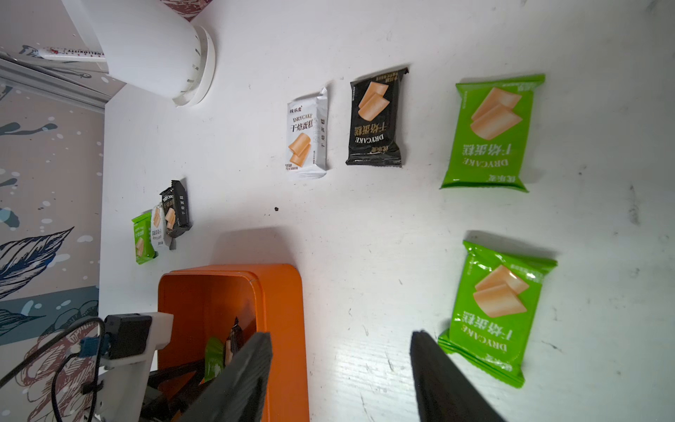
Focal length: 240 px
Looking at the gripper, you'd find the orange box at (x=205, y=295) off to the left in this shot.
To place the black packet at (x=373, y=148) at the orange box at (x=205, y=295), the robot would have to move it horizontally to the left in the image.
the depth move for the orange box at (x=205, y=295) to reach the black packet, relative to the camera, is closer
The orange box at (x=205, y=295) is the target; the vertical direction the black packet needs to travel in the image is down.
